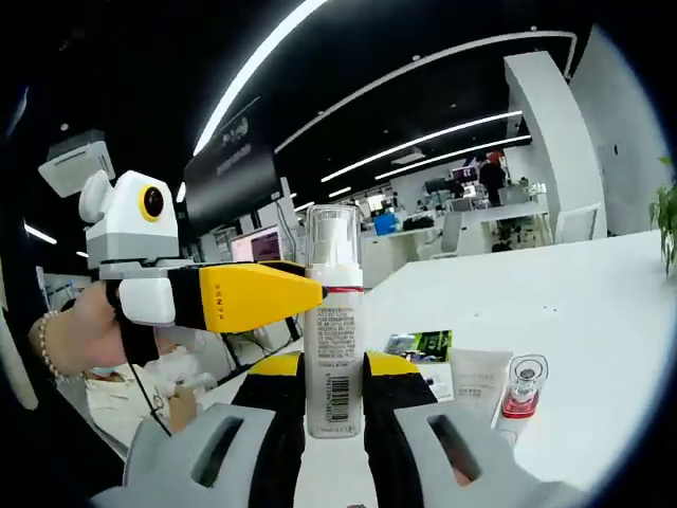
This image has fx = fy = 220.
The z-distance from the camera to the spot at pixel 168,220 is 5.5 in.
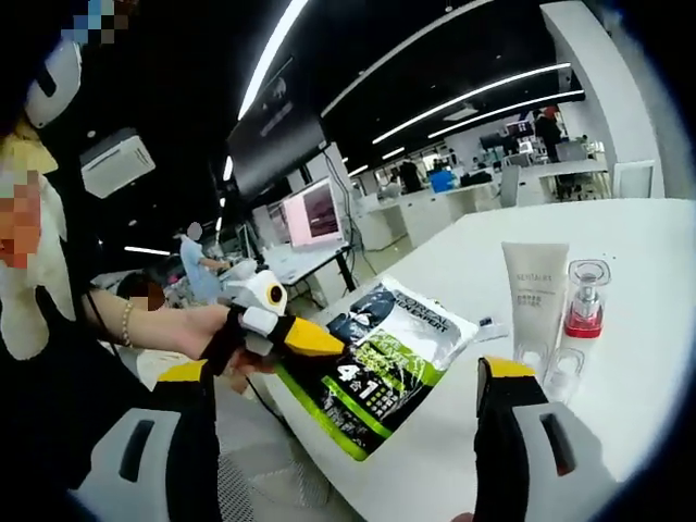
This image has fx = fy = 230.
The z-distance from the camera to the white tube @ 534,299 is 5.3 in.
